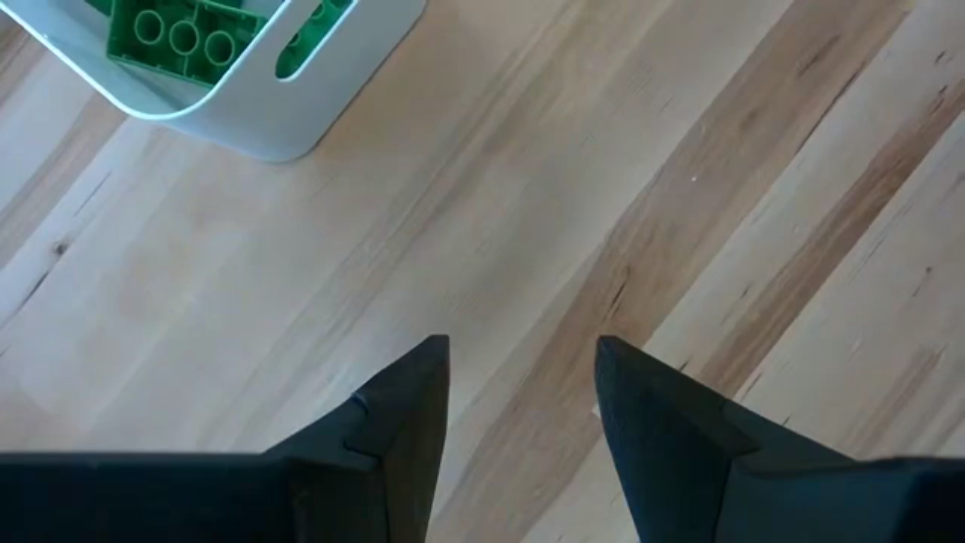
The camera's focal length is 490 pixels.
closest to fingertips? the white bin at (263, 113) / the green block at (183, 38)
the white bin
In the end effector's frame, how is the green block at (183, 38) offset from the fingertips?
left by 136 mm, up by 80 mm, forward by 124 mm
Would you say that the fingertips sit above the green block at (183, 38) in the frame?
no
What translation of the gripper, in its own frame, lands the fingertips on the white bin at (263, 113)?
left by 94 mm, up by 50 mm, forward by 96 mm
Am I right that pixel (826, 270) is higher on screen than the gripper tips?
yes
